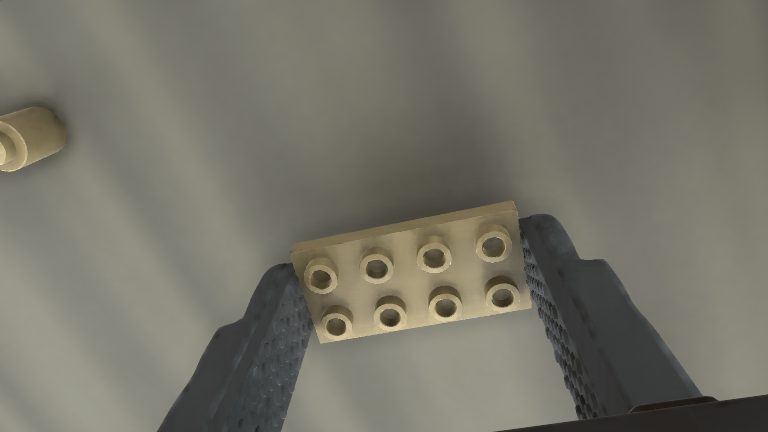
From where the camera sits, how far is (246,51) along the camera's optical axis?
156mm

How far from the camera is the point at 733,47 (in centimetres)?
14.8

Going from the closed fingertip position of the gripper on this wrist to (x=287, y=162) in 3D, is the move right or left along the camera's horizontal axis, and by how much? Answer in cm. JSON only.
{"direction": "left", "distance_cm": 4.0}

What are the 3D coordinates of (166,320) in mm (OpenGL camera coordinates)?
(-83, -40, -197)

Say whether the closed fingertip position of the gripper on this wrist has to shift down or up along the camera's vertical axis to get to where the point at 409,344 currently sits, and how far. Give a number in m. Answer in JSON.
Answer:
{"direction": "down", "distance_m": 0.033}

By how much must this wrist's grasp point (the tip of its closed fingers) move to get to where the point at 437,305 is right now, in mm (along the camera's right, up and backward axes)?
(7, -10, 3)

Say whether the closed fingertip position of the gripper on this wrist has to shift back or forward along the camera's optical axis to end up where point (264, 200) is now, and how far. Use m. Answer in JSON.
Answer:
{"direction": "forward", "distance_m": 0.023}

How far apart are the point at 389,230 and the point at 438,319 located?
0.095ft

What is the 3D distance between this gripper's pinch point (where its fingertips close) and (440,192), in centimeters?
3.2

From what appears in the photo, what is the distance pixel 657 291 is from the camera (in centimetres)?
18.1

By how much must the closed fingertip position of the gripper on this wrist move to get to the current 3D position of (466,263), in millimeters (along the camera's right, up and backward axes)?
(15, 3, 8)

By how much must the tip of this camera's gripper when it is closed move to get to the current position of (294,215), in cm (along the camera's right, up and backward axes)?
(-3.9, 1.6, -2.5)

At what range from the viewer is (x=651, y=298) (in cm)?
18.2

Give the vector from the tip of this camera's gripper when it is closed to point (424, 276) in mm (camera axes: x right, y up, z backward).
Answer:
(3, -1, 6)

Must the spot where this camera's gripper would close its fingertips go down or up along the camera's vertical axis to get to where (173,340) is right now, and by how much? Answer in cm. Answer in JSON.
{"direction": "down", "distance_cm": 3.3}

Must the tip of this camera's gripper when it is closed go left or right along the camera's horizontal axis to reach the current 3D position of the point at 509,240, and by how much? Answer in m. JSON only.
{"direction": "right", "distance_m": 0.025}

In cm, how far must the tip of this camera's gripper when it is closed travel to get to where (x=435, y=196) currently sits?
3.1

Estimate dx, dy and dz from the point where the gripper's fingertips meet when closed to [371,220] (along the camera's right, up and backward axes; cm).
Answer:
(-1.2, 1.4, -2.4)

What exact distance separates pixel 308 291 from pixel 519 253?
0.06m

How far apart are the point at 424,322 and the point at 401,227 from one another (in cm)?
3.0
